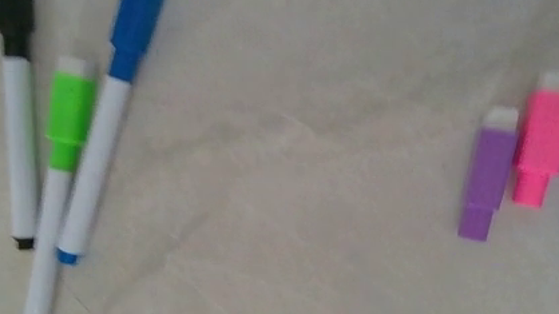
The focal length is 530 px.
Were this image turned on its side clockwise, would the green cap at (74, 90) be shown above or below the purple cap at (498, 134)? Above
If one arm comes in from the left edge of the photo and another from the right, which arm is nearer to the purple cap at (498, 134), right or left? Right
